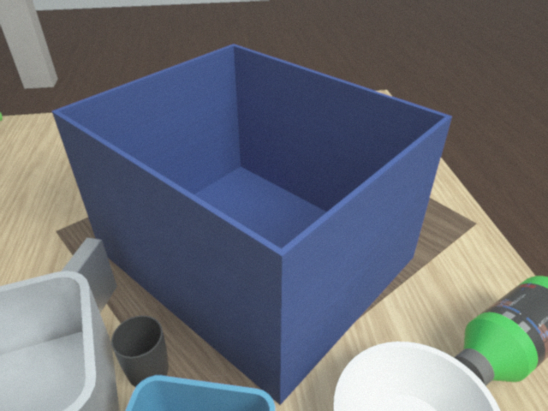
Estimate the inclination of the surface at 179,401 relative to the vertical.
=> ~0 deg
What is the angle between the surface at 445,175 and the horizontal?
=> ~0 deg
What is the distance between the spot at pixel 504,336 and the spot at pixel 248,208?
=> ~313 millimeters
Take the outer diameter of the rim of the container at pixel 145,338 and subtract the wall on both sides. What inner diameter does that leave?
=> ~38 millimeters
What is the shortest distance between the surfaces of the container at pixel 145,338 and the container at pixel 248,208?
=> ~33 millimeters
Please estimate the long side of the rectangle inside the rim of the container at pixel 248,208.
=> ~262 millimeters
